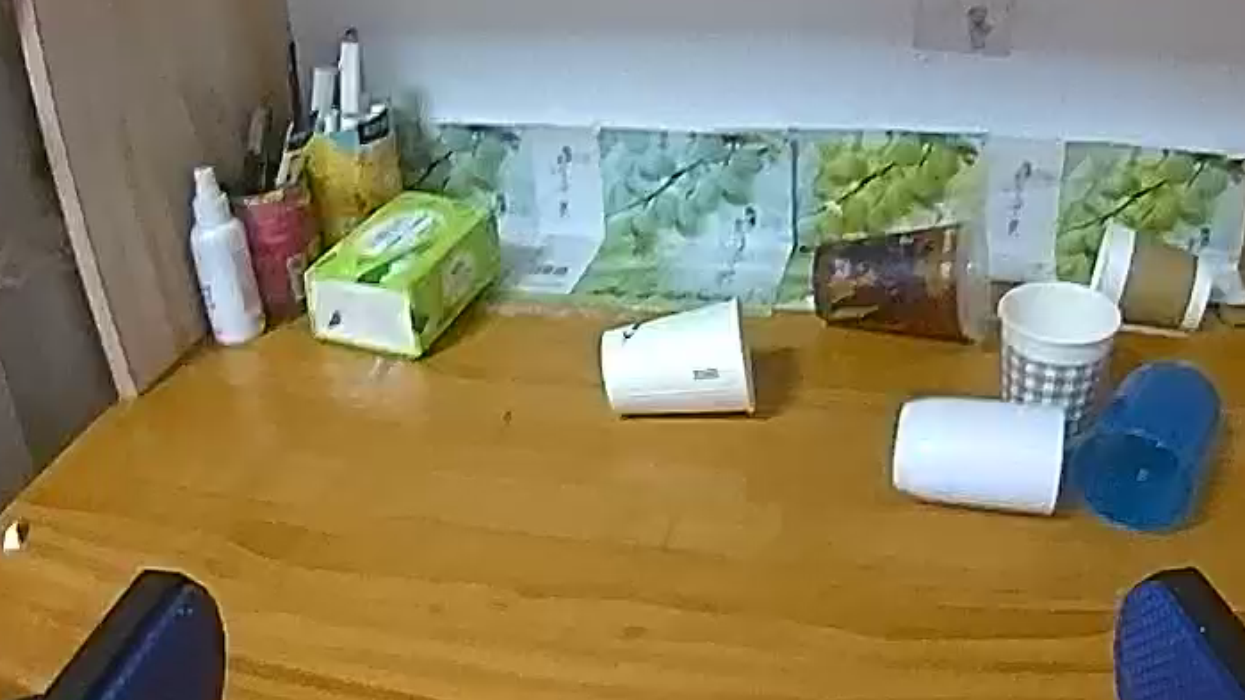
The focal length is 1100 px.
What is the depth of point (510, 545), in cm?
55.2
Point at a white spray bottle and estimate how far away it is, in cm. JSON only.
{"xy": [228, 260], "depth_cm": 72.9}
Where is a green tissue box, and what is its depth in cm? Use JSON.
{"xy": [401, 271], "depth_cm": 71.0}
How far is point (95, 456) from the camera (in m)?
0.630
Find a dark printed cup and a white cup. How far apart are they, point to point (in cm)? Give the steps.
Dark printed cup: at (893, 280), depth ≈ 68.4 cm
White cup: at (681, 362), depth ≈ 62.3 cm
Difference across the image ≈ 14.4 cm
Depth difference = 68.4 − 62.3 = 6.1 cm
Straight-line distance = √(difference across the image² + depth difference²) = √(14.4² + 6.1²) = 15.6 cm
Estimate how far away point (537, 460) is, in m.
0.620
